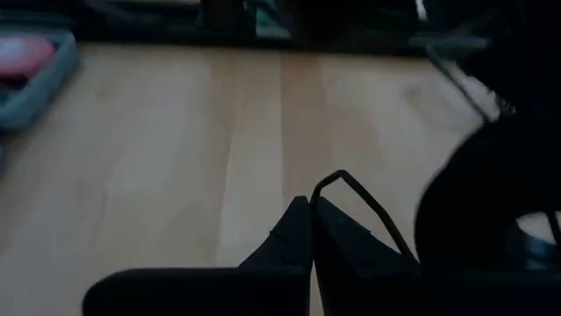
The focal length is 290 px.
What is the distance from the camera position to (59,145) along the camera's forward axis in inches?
9.03

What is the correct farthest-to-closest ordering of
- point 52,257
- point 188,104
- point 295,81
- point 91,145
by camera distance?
point 295,81
point 188,104
point 91,145
point 52,257

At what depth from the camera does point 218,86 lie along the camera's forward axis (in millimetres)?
285

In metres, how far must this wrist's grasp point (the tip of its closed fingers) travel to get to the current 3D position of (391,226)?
0.12

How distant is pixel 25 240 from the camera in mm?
181

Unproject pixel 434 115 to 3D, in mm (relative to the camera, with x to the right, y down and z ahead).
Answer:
(150, -43, 279)

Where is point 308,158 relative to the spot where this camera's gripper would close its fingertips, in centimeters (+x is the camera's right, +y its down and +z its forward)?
(1.1, -1.9, 12.7)

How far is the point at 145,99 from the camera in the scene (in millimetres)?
268

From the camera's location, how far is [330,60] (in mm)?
325

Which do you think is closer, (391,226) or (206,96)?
(391,226)

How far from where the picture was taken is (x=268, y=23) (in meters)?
0.31

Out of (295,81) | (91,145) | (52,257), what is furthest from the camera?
(295,81)

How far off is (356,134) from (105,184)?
0.679 feet

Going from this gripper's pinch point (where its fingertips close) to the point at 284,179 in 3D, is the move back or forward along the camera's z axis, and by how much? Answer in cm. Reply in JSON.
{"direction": "forward", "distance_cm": 11.3}

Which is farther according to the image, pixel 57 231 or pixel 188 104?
pixel 188 104

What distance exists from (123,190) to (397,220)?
202 millimetres

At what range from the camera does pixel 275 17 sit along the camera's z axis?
0.31 meters

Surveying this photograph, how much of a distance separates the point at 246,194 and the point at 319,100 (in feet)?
0.41

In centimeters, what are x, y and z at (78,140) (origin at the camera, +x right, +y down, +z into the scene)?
(-16.9, -1.6, 23.4)

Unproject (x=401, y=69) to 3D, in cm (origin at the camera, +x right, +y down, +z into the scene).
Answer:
(13.6, -10.2, 32.2)

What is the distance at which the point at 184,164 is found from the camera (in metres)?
0.23

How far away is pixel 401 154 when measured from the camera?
246 mm

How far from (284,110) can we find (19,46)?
25.1 centimetres

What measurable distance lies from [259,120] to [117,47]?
0.637 ft

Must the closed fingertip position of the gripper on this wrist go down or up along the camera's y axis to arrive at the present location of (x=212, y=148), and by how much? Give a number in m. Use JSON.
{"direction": "up", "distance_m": 0.027}

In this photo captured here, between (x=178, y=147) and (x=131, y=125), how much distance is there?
0.05m

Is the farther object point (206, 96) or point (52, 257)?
point (206, 96)
